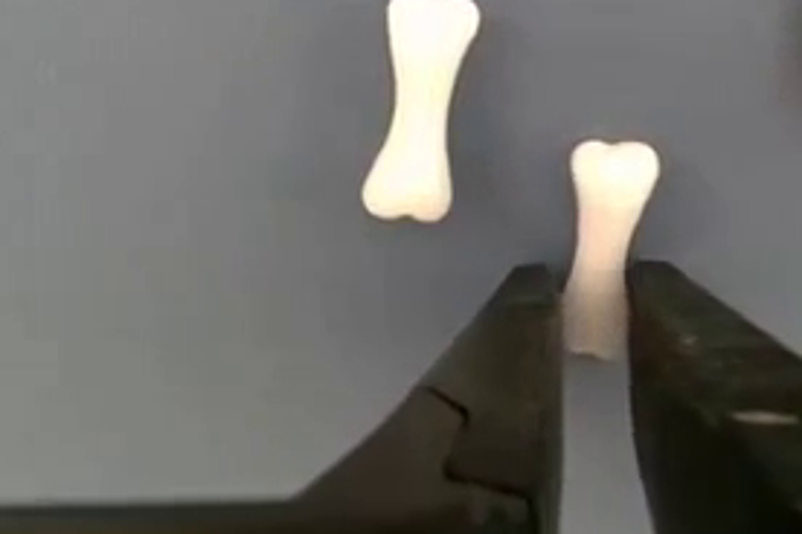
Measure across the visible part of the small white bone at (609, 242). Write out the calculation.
Physical size ~ 2.5 cm
Opposite edges: (603, 357), (615, 143)
Size in the image = sqrt((615 - 603)**2 + (357 - 143)**2) = 214 px
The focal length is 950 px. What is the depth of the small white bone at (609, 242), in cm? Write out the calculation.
Depth = focal length * physical size / size in the image = 950 * 2.5 / 214 = 11.1 cm
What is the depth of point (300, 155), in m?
0.104
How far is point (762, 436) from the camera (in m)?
0.069
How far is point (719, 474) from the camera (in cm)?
7.4
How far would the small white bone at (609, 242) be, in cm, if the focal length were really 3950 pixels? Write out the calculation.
Depth = focal length * physical size / size in the image = 3950 * 2.5 / 214 = 46.1 cm
